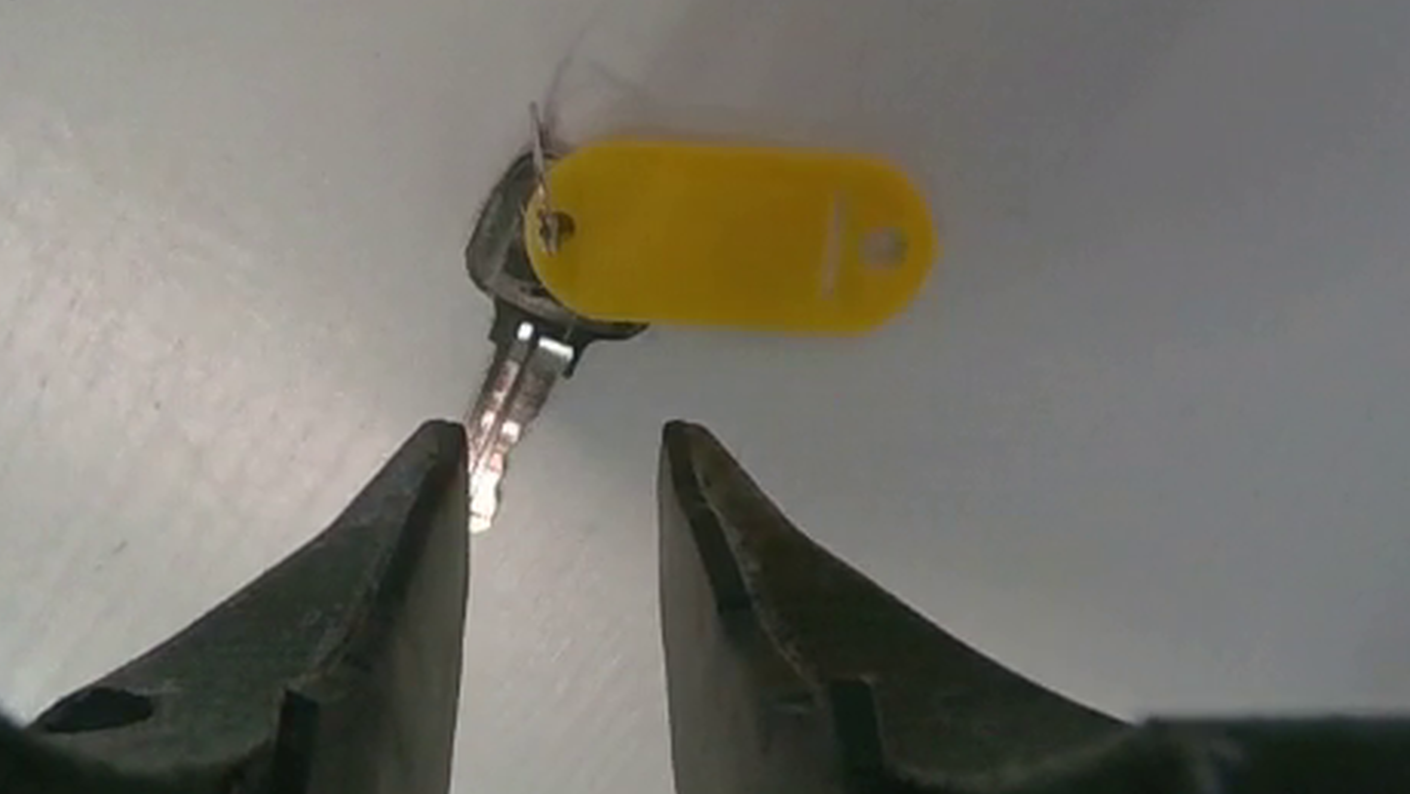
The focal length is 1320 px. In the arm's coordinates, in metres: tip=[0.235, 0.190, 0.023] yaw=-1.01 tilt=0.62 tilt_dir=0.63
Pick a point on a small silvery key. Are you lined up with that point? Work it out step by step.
Small silvery key: at (541, 338)
Where the gripper would land if lowered vertically: (566, 391)
Gap right in the image ≈ -0.004 m
Gap up in the image ≈ 0.007 m
Image right, in the arm's axes = (cos(yaw), sin(yaw)) = (cos(-1.01), sin(-1.01)) = (0.532, -0.847)
Image up, in the arm's axes = (-sin(yaw), cos(yaw)) = (0.847, 0.532)
Move = gap right · image right + gap up · image up = -0.004 · (0.532, -0.847) + 0.007 · (0.847, 0.532) = (0.004, 0.007) m
Target = tip + move = (0.235, 0.190) + (0.004, 0.007) = (0.239, 0.197) m
Length of the move = √(0.004² + 0.007²) = 0.008 m
Lined up (within 0.02 m)? 0.008 < 0.02, so yes
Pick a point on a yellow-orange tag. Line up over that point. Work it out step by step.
Yellow-orange tag: at (703, 234)
Where the gripper would land if lowered vertically: (566, 391)
Gap right in the image ≈ 0.016 m
Gap up in the image ≈ 0.022 m
Image right, in the arm's axes = (cos(yaw), sin(yaw)) = (cos(-1.01), sin(-1.01)) = (0.532, -0.847)
Image up, in the arm's axes = (-sin(yaw), cos(yaw)) = (0.847, 0.532)
Move = gap right · image right + gap up · image up = 0.016 · (0.532, -0.847) + 0.022 · (0.847, 0.532) = (0.027, -0.002) m
Target = tip + move = (0.235, 0.190) + (0.027, -0.002) = (0.262, 0.188) m
Length of the move = √(0.027² + (-0.002)²) = 0.027 m
Lined up before the move (within 0.02 m)? 0.027 ≥ 0.02, so no
